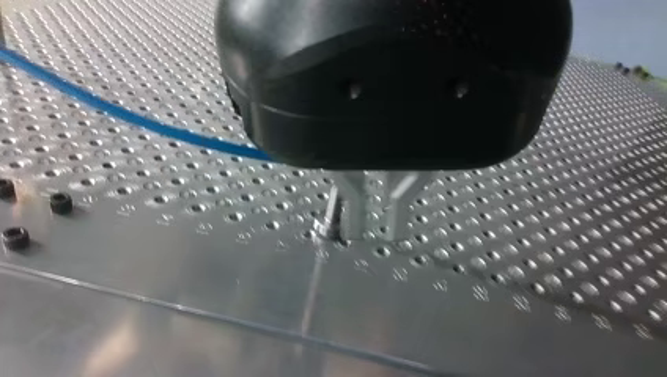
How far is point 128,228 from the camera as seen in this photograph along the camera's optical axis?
23.0 cm

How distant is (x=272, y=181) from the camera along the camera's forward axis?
0.948 feet

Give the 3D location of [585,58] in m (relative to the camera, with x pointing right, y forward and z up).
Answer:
(0.395, 0.768, 0.232)

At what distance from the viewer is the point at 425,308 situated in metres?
0.22

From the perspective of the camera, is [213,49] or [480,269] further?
[213,49]

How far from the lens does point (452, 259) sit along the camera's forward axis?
0.837ft

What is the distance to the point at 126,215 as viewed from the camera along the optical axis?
0.24 meters

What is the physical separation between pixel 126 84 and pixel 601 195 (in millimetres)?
368

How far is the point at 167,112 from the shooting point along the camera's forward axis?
1.120ft

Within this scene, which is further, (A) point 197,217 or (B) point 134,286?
(A) point 197,217

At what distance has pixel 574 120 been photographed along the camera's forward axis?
489mm

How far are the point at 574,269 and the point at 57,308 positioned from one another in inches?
10.03

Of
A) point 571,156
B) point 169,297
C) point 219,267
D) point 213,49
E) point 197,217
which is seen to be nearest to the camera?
point 169,297

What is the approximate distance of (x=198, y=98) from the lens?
372 millimetres

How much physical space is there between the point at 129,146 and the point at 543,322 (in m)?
0.25

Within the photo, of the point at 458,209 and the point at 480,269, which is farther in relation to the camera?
the point at 458,209

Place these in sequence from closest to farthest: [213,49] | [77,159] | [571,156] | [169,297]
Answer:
[169,297] → [77,159] → [571,156] → [213,49]

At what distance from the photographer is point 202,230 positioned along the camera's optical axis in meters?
0.24

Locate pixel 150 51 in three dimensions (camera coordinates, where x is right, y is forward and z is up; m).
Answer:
(-0.173, 0.440, 0.140)

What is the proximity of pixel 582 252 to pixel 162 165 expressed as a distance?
25.4cm

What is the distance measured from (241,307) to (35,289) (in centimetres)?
8.1

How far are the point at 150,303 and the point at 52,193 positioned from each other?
8.5 cm

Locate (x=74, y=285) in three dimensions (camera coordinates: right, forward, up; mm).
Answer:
(-108, 196, -33)
